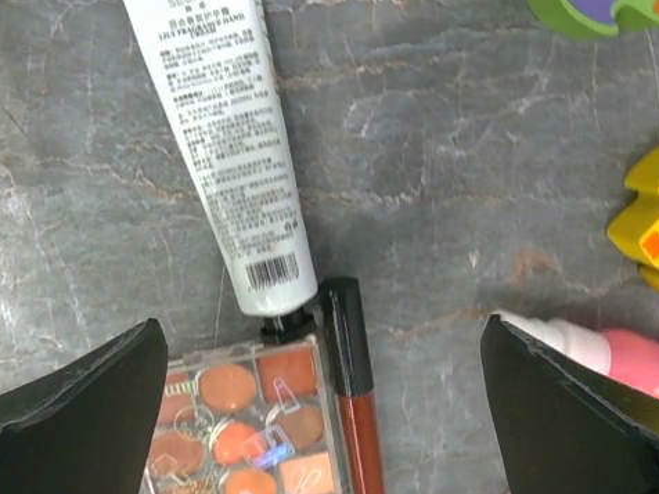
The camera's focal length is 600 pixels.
At what distance from the camera does the spot at (x=218, y=165) appear in cm?
16.8 cm
The spot at (x=281, y=310) and the spot at (x=468, y=408): how much farther off is the second one in cm?
4.4 cm
distance camera the spot at (x=413, y=227)
Use cm.
19.9 cm
Please tell me the depth of the spot at (x=632, y=359) as seen from the camera. Use cm.
19.5 cm
Please report the distance between the lens and the spot at (x=64, y=359). Use cm.
19.0 cm
In this picture, how far from the camera is the spot at (x=492, y=191) in cm?
20.0 cm
